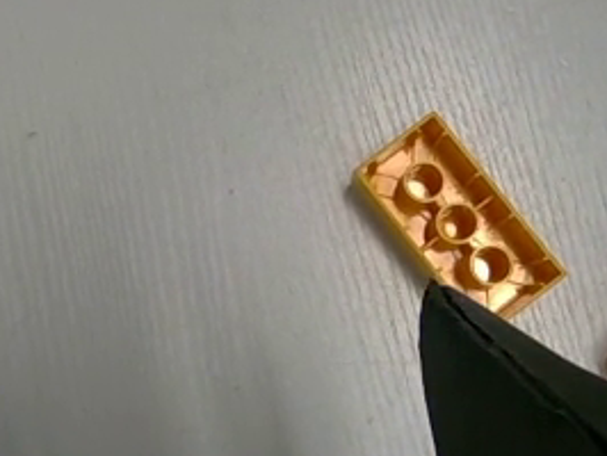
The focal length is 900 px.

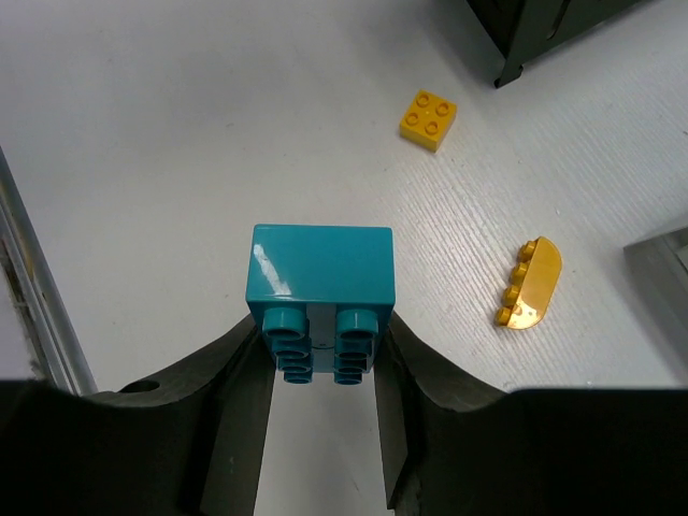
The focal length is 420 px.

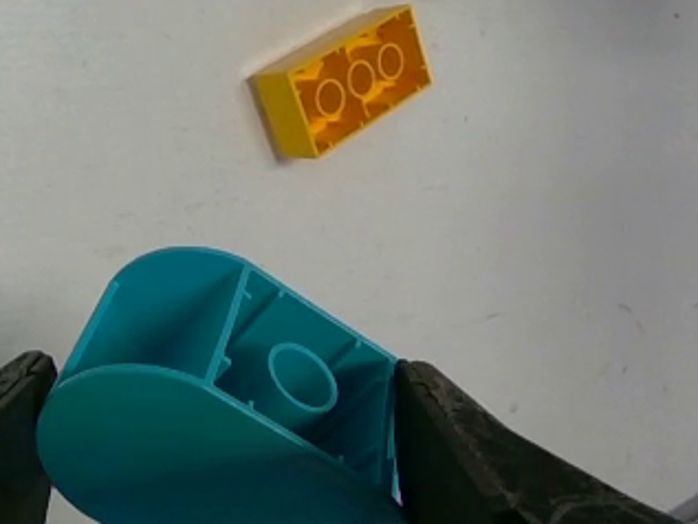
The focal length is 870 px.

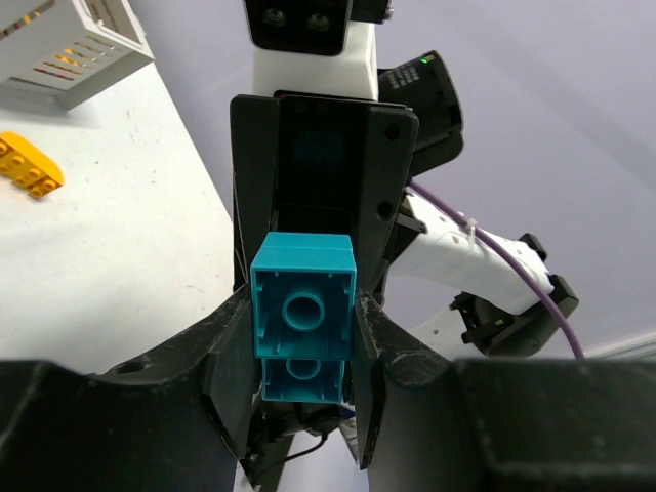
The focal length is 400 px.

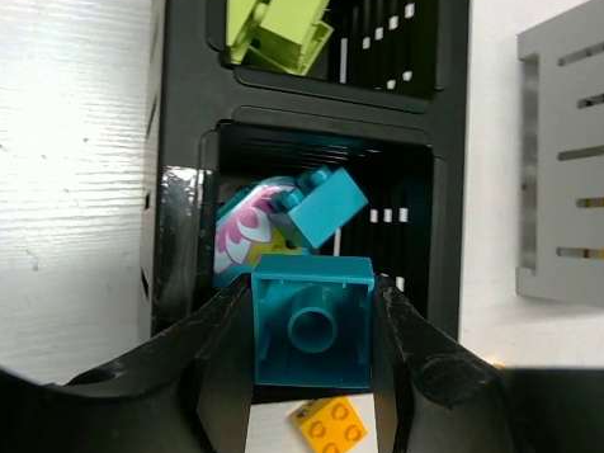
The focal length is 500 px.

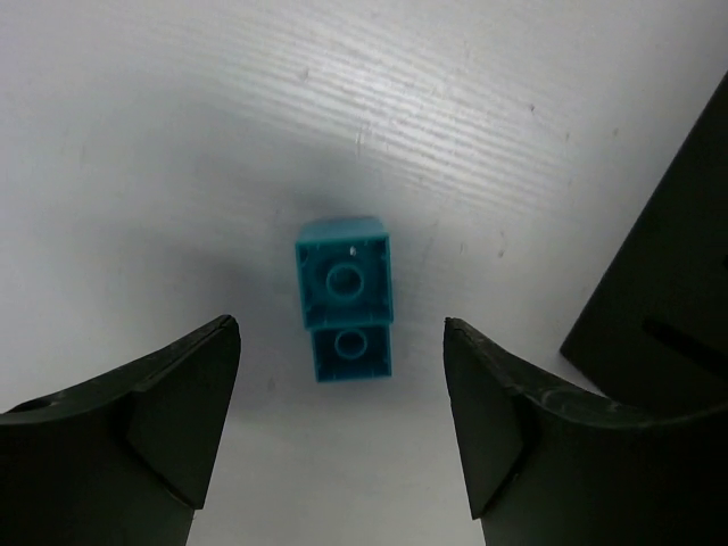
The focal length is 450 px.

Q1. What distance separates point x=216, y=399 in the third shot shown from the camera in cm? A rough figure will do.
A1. 12 centimetres.

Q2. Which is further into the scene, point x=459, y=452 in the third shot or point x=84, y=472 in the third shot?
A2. Point x=84, y=472 in the third shot.

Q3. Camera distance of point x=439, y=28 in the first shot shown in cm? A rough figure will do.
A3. 31 centimetres.

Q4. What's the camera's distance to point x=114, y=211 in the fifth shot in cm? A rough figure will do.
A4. 26 centimetres.

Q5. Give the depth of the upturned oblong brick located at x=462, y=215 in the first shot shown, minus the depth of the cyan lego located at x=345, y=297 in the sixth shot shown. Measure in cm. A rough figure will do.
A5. 13 centimetres.

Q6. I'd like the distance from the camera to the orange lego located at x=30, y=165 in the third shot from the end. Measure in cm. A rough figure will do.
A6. 36 centimetres.

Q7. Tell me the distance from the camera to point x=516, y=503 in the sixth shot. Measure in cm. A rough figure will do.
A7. 8 centimetres.

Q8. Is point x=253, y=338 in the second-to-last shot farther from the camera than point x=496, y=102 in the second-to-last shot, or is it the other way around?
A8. Point x=496, y=102 in the second-to-last shot.

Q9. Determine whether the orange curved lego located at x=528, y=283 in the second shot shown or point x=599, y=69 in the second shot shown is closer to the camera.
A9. The orange curved lego located at x=528, y=283 in the second shot shown.

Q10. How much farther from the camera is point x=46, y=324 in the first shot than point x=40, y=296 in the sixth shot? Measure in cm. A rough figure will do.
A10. 10 centimetres.

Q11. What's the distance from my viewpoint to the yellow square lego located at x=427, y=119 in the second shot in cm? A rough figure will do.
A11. 31 centimetres.

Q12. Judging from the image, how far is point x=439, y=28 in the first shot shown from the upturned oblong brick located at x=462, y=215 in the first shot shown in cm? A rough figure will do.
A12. 7 centimetres.

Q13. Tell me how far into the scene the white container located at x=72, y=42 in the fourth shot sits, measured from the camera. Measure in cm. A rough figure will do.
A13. 35 centimetres.

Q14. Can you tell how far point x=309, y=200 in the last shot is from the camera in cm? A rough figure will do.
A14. 19 centimetres.

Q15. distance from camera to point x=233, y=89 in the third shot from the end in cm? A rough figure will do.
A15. 78 centimetres.

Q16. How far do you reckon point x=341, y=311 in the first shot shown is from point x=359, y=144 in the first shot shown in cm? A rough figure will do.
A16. 6 centimetres.

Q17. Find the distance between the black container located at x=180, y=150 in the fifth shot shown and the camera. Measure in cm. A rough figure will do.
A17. 14 centimetres.

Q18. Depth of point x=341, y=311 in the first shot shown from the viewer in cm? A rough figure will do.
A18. 29 centimetres.

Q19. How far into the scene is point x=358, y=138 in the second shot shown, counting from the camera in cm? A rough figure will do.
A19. 33 centimetres.

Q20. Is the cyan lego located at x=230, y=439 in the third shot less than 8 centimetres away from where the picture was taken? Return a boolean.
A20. False

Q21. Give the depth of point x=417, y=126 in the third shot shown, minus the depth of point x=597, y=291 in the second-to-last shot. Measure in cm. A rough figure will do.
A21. 8 centimetres.

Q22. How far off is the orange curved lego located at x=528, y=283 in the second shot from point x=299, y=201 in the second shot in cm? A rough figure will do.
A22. 18 centimetres.

